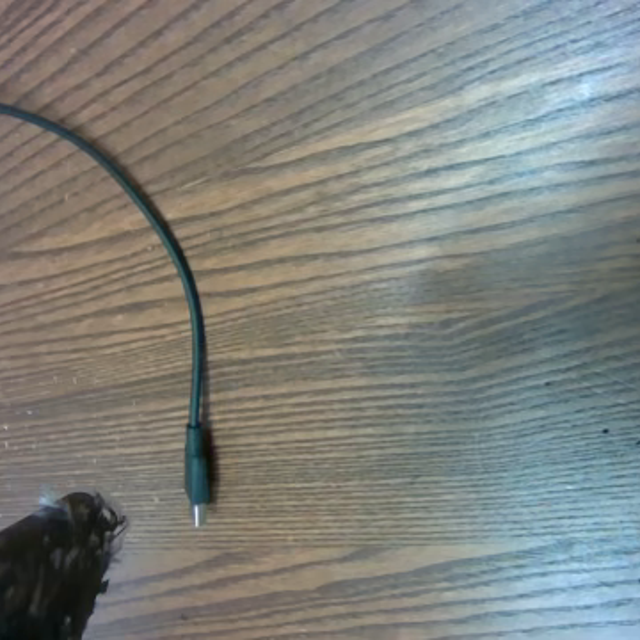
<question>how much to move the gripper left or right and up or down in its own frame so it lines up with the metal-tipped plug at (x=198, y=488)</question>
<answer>3.7 inches to the left / 4.2 inches down</answer>
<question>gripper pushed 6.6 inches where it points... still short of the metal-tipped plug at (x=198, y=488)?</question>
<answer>no</answer>
